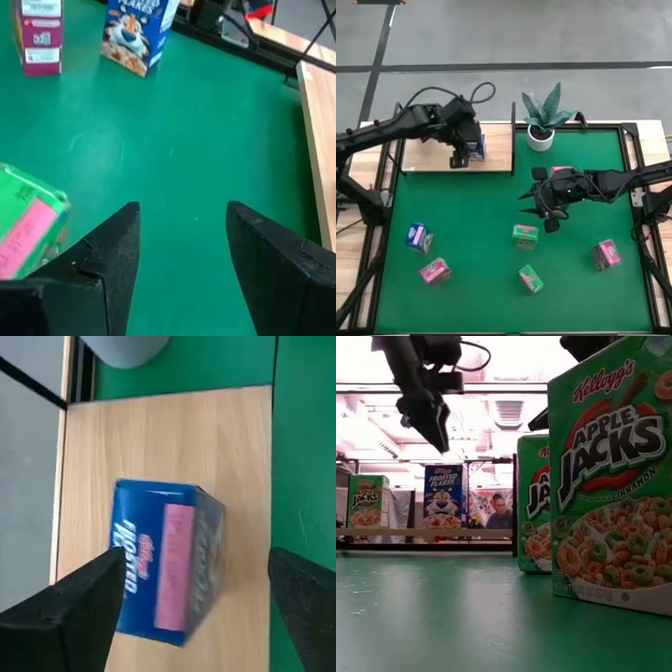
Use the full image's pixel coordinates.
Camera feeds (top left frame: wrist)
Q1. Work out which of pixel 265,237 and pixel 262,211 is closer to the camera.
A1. Pixel 265,237

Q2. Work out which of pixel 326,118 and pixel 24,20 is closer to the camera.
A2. Pixel 24,20

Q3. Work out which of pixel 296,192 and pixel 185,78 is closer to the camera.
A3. Pixel 296,192

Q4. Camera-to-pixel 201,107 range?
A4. Approx. 41.0 cm

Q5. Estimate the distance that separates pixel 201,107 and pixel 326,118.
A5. Approx. 16.2 cm

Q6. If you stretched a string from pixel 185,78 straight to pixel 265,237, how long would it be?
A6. Approx. 39.0 cm

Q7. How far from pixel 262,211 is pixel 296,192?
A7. Approx. 6.2 cm

